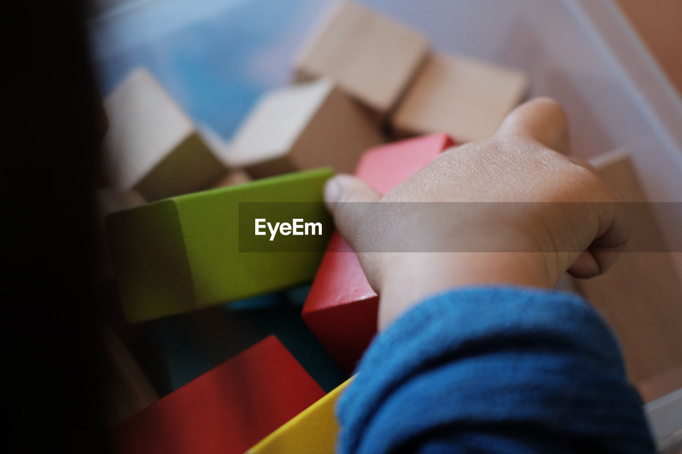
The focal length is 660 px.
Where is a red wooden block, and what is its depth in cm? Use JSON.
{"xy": [341, 267], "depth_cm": 15.3}
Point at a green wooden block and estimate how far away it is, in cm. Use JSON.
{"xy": [209, 247], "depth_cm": 15.5}
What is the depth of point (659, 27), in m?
0.213
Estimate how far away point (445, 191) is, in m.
0.124
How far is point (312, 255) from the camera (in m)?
0.165
